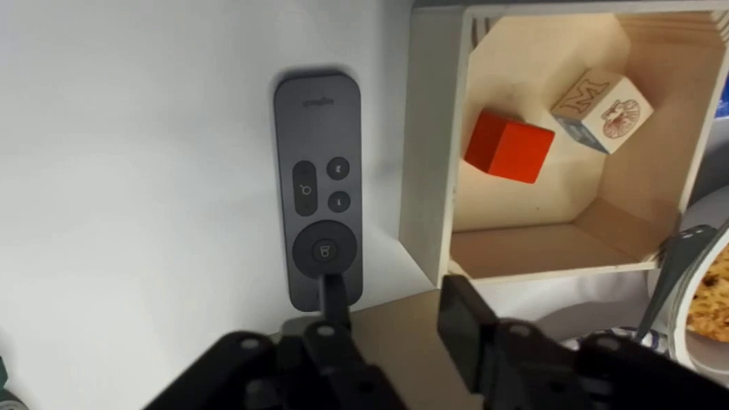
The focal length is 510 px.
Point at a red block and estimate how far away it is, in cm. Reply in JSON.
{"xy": [510, 147], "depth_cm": 26.0}
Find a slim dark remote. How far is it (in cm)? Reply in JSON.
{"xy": [318, 138], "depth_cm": 26.9}
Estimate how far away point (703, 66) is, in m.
0.236
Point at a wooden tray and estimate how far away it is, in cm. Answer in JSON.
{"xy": [431, 138], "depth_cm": 24.7}
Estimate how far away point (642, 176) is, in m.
0.277
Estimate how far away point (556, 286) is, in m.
0.340
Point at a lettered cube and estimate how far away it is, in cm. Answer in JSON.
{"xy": [604, 110], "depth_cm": 25.8}
